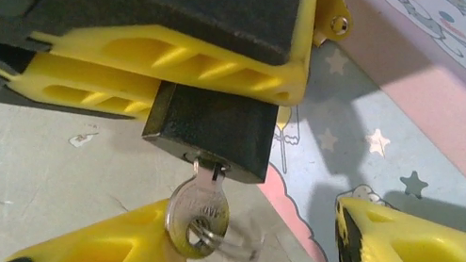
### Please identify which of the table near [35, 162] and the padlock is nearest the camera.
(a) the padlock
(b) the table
a

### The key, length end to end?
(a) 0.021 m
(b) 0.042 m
a

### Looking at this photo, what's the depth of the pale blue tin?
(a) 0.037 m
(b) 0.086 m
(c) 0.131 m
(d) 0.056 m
b

